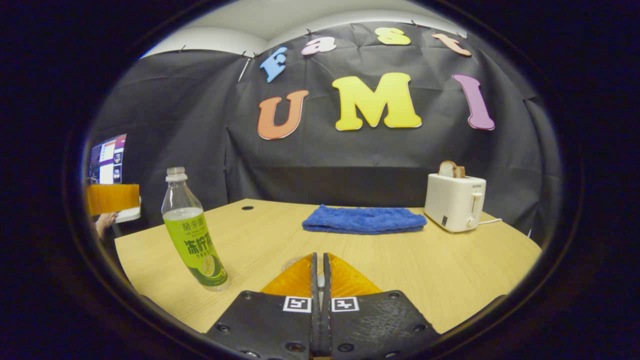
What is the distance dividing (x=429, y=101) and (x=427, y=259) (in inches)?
25.05

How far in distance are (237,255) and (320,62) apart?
1059 millimetres

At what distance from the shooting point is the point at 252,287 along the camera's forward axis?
0.615 feet

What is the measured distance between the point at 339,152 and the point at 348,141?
0.216ft

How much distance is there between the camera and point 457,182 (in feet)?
0.968

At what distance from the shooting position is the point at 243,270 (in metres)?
0.231

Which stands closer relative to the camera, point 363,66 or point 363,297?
point 363,297

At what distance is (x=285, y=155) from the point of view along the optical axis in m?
0.751

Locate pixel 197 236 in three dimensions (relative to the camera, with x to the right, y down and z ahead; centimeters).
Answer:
(-15.3, 7.4, 14.5)

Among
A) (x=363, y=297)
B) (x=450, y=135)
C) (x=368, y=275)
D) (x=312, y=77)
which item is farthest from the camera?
(x=312, y=77)

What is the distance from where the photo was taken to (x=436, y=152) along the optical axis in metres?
0.480

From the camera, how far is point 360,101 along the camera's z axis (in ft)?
1.968

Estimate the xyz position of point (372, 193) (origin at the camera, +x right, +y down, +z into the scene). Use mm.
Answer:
(201, 45, 615)

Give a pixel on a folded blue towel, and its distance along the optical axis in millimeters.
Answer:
(364, 220), 456 millimeters

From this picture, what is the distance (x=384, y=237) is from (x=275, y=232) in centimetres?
29.6

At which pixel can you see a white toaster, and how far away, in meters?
(454,202), 0.305 meters

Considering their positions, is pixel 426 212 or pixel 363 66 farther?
pixel 363 66

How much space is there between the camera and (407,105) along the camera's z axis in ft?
1.679

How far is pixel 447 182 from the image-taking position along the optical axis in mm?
344
